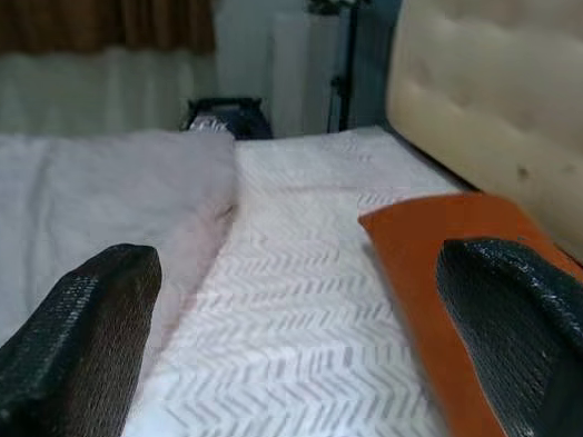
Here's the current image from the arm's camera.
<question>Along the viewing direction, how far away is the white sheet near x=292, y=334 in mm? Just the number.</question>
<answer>560</answer>
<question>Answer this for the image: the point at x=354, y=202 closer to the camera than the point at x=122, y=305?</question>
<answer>no</answer>
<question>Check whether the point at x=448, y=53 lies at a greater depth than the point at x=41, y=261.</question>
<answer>yes</answer>
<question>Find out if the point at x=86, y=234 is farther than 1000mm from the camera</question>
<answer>no</answer>
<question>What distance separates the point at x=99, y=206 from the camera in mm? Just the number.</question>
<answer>801</answer>
